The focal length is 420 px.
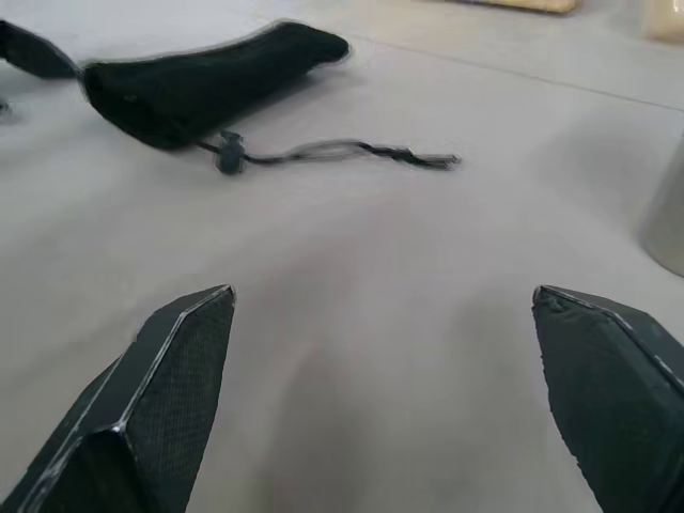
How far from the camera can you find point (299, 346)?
13.1 centimetres

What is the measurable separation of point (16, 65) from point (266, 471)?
0.357m

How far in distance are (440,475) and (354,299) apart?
62 millimetres

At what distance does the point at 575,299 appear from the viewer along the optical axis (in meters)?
0.083

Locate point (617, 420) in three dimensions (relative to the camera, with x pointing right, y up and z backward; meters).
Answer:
(0.045, -0.026, -0.068)

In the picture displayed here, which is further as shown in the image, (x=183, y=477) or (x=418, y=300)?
(x=418, y=300)

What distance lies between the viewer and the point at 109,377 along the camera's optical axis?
0.062 m

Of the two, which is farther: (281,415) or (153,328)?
(281,415)

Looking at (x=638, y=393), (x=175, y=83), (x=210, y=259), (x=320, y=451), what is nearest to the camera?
(x=638, y=393)

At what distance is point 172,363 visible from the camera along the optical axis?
0.067 meters

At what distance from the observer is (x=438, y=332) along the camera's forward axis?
0.428 feet

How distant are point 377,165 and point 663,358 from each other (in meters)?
0.160

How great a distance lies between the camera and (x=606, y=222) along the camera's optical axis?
0.166m

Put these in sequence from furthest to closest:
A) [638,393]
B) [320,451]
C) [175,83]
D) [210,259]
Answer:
[175,83]
[210,259]
[320,451]
[638,393]

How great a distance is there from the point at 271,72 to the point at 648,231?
8.24 inches

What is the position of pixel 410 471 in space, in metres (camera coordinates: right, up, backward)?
(0.017, -0.051, -0.100)

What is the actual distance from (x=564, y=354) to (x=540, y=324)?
12 mm

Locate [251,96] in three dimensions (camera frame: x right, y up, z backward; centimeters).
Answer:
(-5.1, 9.5, -24.6)

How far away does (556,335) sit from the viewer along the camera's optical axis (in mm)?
89

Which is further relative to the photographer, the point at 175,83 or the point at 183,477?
the point at 175,83

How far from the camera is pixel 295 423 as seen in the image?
11.3cm

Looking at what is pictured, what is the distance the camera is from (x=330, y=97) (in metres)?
0.270

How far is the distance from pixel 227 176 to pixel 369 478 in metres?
0.155
